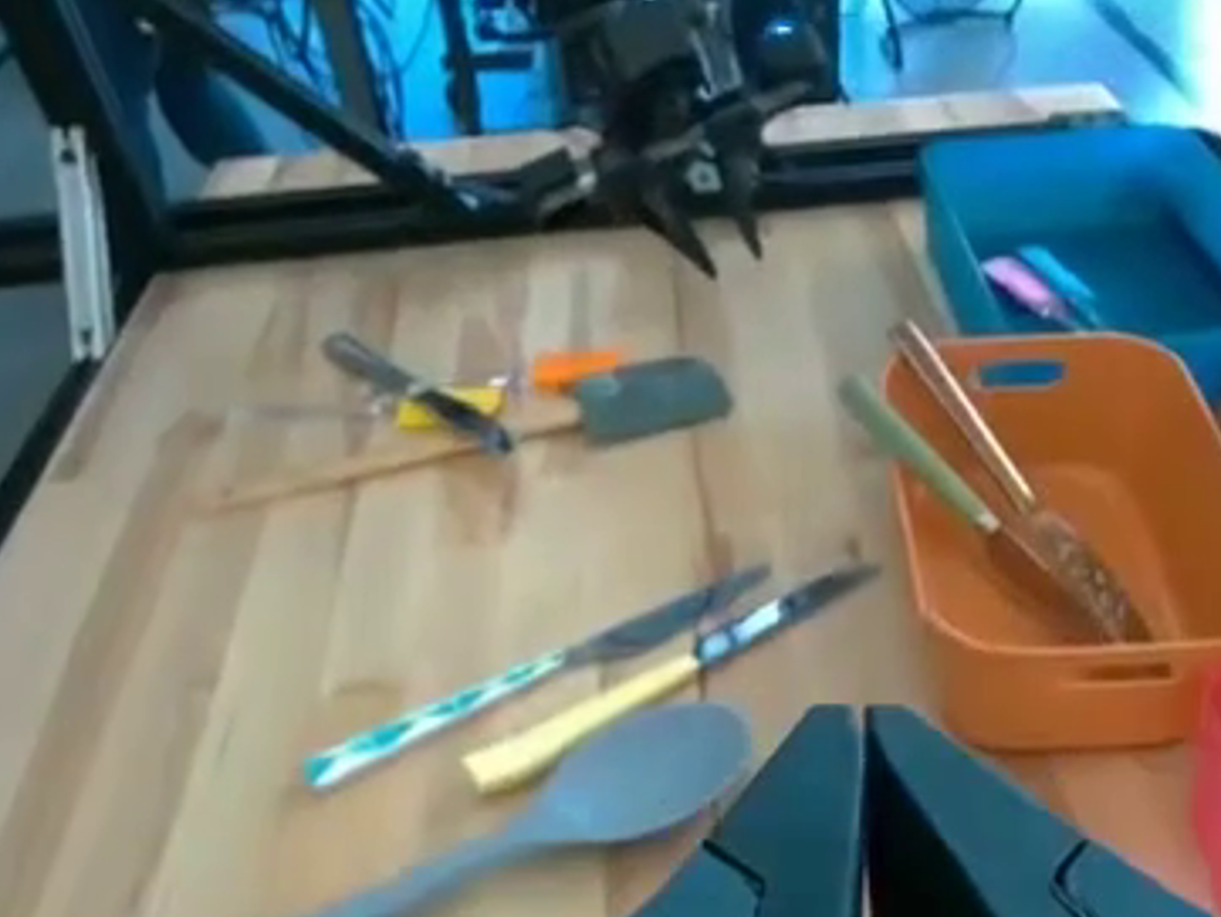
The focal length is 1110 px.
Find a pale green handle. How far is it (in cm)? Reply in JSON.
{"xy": [864, 400], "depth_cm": 52.1}
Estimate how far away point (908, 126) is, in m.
0.880
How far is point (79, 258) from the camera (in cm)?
71.2
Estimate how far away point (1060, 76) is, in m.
3.167
